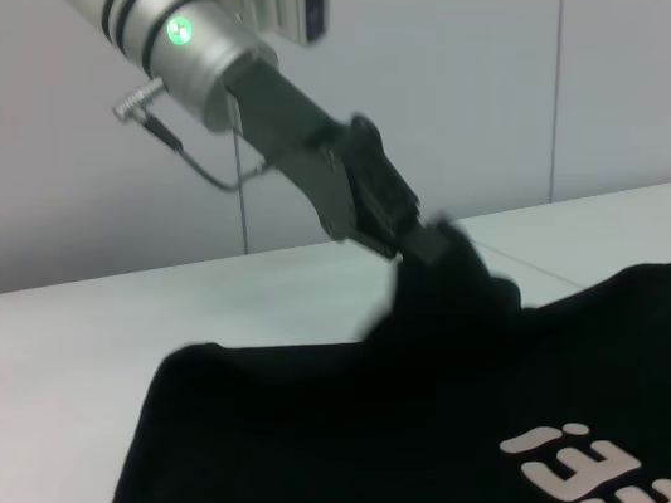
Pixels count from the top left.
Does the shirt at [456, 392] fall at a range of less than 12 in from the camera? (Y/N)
N

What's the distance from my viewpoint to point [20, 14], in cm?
~72.9 cm

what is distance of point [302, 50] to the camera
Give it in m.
~0.820 m

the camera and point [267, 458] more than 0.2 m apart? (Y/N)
Y

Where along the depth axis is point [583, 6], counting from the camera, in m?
~0.908 m

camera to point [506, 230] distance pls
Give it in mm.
~834 mm

